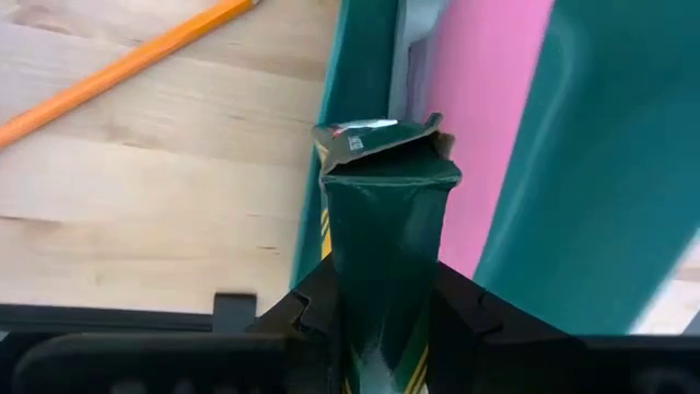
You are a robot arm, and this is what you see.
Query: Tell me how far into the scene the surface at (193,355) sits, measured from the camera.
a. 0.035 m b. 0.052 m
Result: a
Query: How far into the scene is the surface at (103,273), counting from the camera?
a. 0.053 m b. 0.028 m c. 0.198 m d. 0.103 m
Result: c
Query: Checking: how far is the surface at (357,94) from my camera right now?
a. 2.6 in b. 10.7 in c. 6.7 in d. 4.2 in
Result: c
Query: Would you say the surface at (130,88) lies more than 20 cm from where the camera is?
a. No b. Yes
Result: a
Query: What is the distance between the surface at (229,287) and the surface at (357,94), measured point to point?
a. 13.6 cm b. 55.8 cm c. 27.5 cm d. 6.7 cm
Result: a
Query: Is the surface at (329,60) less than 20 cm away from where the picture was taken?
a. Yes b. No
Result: a
